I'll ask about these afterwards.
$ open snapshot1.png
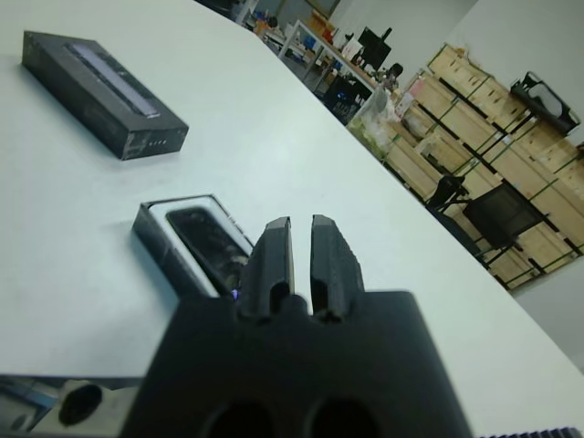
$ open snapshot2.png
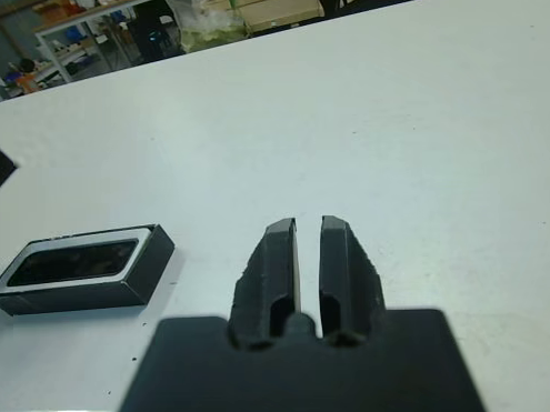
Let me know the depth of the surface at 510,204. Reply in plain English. 0.176 m, roughly.
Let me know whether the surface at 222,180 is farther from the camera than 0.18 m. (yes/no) yes
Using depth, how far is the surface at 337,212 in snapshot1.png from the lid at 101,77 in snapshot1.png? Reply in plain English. They're about 0.251 m apart.
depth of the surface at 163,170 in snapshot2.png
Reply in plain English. Roughly 0.333 m.
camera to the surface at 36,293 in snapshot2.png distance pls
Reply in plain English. The surface at 36,293 in snapshot2.png sits about 0.209 m away.
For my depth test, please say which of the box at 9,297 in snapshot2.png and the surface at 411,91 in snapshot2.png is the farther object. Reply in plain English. The surface at 411,91 in snapshot2.png is deeper.
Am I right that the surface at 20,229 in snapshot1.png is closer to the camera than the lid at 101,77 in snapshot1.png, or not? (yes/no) yes
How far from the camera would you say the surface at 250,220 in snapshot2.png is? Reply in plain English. Roughly 0.235 m from the viewpoint.
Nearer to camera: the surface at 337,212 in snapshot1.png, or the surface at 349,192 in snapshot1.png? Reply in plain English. Looks like the surface at 337,212 in snapshot1.png.
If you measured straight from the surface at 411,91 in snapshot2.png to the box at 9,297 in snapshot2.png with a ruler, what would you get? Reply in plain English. That's roughly 0.351 m.
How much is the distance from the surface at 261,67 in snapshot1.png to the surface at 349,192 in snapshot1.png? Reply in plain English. ~0.372 m
